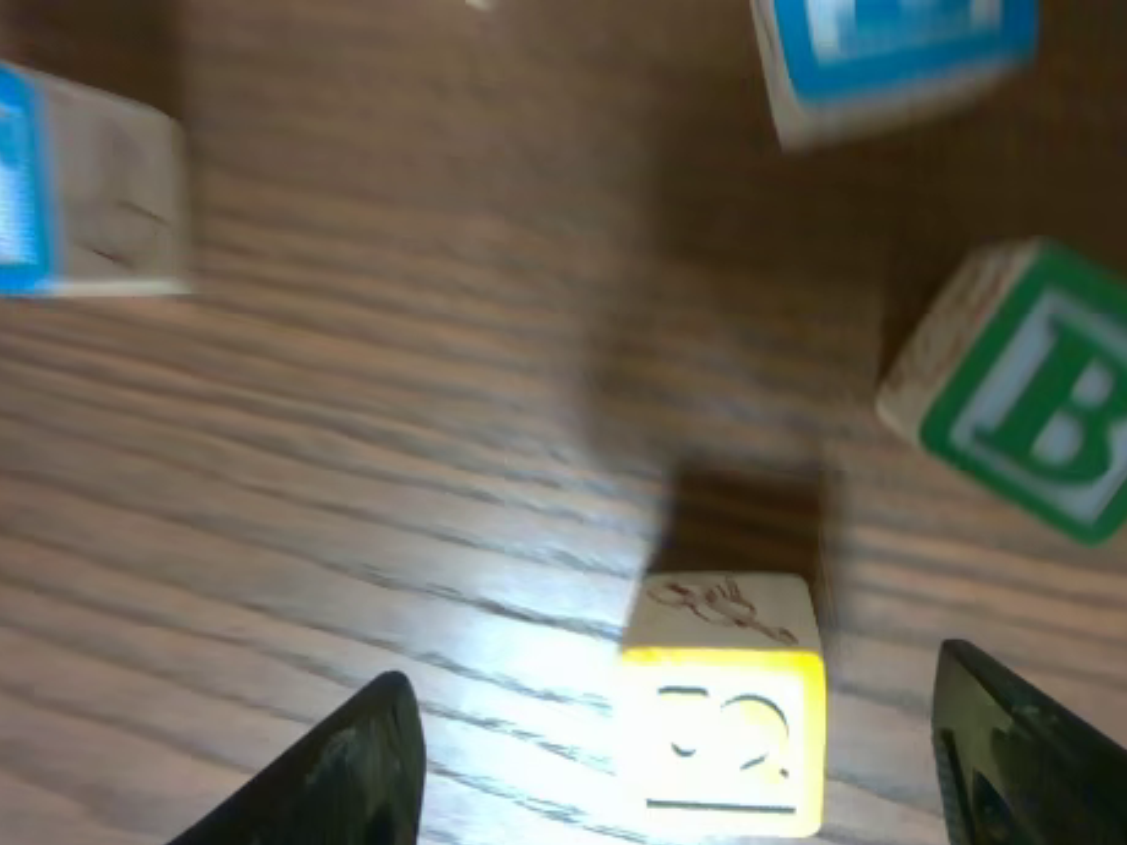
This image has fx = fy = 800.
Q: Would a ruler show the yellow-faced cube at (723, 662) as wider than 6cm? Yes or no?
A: No.
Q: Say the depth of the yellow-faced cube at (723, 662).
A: Approx. 11.3cm.
